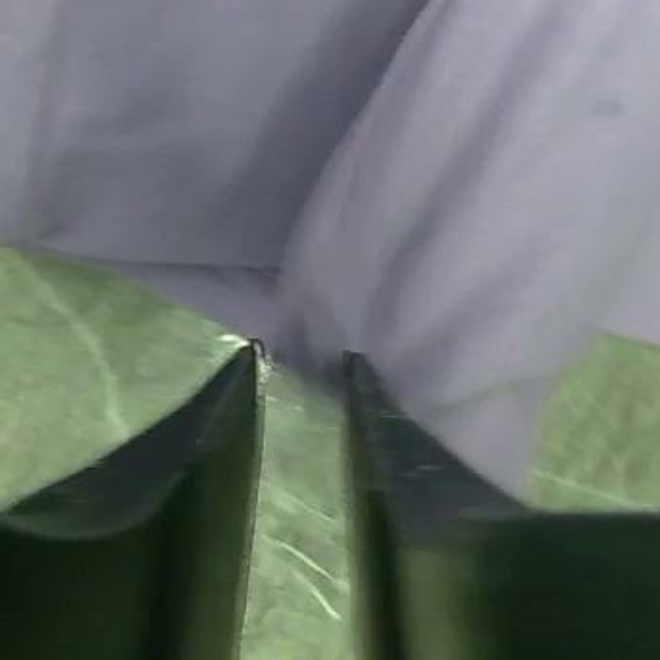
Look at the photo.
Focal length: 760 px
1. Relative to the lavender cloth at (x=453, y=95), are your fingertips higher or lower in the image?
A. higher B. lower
B
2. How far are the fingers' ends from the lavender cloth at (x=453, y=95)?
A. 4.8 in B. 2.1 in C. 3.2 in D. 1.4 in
C
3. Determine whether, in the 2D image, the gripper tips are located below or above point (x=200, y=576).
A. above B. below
A
